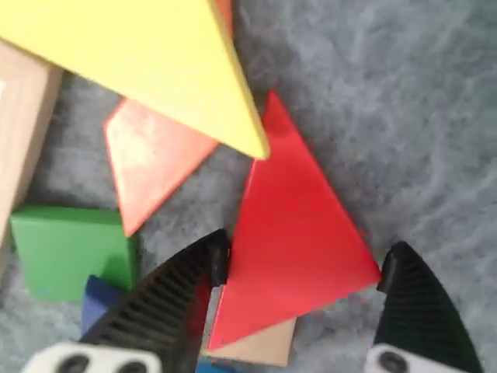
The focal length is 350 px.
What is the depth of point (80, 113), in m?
0.102
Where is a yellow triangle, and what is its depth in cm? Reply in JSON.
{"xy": [147, 63], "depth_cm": 7.7}
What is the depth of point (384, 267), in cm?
10.7
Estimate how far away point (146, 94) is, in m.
0.079
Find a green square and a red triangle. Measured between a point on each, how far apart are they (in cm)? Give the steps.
Green square: pixel (65, 249), depth ≈ 11.4 cm
Red triangle: pixel (299, 226), depth ≈ 10.7 cm
Offset across the image ≈ 7.5 cm
Depth offset = 11.4 − 10.7 = 0.7 cm
Distance = √(offset across the image² + depth offset²) = √(7.5² + 0.7²) = 7.5 cm
